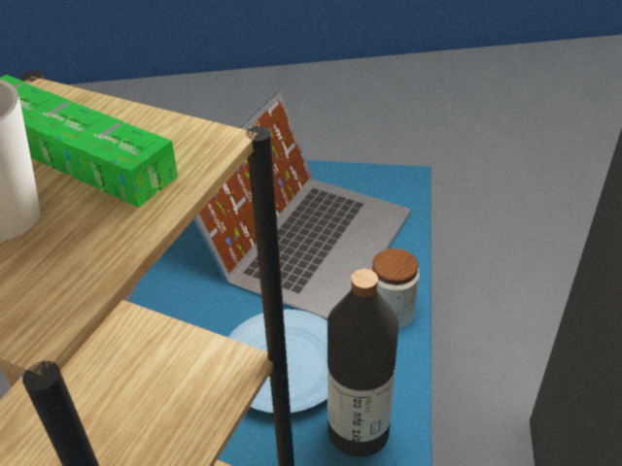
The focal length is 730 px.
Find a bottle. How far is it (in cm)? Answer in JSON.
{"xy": [361, 368], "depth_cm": 87.5}
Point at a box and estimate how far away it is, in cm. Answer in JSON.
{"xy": [94, 146], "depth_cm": 51.6}
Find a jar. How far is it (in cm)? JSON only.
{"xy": [397, 282], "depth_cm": 110.5}
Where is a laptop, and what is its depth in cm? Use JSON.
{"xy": [307, 220], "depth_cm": 136.4}
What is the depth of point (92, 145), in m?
0.517
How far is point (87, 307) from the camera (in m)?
0.447
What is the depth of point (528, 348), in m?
2.259
